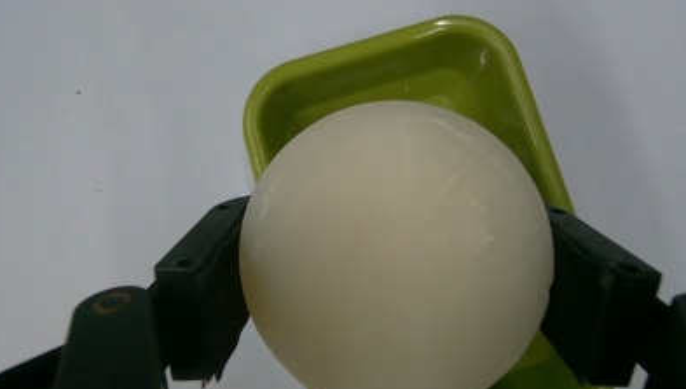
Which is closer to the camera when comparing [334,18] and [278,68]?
[278,68]

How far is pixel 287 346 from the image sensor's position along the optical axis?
7.8 cm

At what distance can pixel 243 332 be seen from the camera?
0.496 feet

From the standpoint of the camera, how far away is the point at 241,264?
0.260 feet

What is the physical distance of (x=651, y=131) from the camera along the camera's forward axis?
148mm

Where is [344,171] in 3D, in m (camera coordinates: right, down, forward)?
(0.000, -0.004, 0.073)

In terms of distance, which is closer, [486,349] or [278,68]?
[486,349]

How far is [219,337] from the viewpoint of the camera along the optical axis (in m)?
0.072

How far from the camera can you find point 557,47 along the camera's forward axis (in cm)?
15.4

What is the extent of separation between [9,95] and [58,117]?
27 millimetres

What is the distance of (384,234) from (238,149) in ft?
0.347

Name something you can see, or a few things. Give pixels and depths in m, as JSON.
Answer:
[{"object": "cream-white ball", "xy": [397, 248], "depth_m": 0.072}, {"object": "lime-green tray", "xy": [465, 61], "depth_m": 0.134}]

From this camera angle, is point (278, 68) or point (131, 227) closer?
point (278, 68)

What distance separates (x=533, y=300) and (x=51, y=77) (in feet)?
0.684

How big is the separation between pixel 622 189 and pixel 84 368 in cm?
17.5

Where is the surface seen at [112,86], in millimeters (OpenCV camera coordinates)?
(-102, -48, 168)

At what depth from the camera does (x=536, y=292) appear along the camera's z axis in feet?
0.249

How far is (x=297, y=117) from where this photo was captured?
5.58 inches
